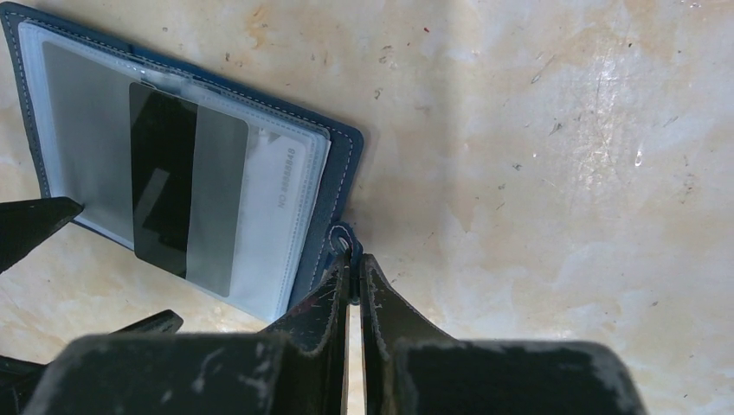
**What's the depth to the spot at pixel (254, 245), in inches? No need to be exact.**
6 in

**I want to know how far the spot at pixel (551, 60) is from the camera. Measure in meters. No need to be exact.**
0.11 m

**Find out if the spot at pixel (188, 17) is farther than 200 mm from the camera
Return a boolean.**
False

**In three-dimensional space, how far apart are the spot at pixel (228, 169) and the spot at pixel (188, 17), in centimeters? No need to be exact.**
6 cm

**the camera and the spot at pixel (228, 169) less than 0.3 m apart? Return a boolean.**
True

